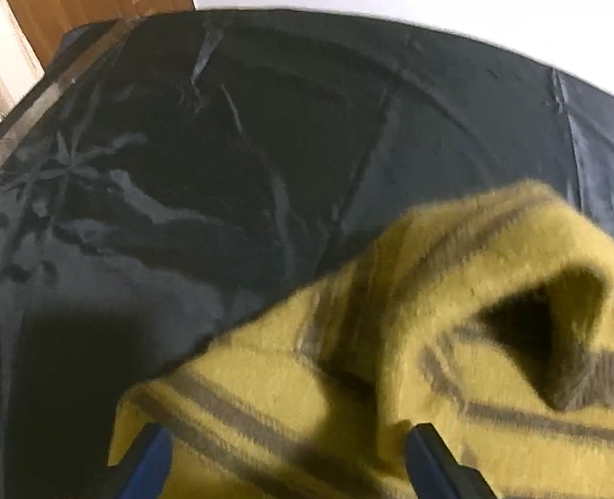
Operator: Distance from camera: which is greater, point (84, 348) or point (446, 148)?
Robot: Point (446, 148).
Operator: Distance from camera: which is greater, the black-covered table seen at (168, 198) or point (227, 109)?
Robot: Point (227, 109).
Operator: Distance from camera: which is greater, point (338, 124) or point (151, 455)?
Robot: Point (338, 124).
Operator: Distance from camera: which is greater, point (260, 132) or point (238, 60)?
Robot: Point (238, 60).
